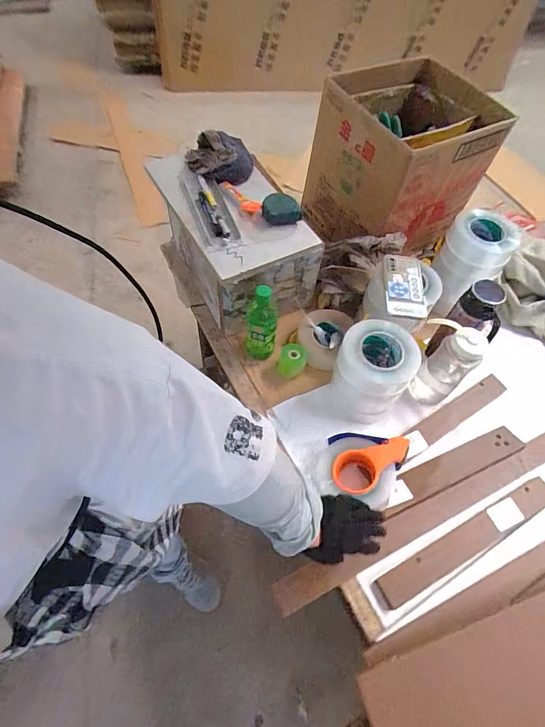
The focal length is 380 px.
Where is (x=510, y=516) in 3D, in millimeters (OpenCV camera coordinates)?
(442, 284, 709)

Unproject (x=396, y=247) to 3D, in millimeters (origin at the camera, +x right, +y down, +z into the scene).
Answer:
(305, -284, 934)

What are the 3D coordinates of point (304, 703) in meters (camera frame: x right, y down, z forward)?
(0.083, 0.895, 1.003)

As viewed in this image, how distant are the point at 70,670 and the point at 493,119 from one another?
166.4cm

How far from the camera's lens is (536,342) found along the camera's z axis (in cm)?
92.5

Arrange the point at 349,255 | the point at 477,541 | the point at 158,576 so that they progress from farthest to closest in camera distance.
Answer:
the point at 158,576 → the point at 349,255 → the point at 477,541

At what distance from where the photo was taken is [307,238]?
748mm

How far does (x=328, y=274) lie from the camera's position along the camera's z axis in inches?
36.08

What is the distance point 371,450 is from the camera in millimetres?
702

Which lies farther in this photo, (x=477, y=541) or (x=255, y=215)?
(x=255, y=215)

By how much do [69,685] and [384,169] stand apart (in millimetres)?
1498

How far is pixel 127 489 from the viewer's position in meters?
0.267

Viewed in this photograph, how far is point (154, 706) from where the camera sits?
982 mm

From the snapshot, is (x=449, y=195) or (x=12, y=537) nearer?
(x=12, y=537)

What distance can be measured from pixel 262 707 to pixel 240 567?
1.085ft

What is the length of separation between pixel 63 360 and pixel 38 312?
0.086 ft

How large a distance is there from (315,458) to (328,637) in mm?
675

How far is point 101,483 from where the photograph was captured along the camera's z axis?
24.6cm

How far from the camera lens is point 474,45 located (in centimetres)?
207.6

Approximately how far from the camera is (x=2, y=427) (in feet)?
0.536

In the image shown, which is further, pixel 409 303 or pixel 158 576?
pixel 158 576

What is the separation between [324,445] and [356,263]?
0.439 metres

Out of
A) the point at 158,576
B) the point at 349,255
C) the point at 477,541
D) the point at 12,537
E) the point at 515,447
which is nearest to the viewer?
the point at 12,537
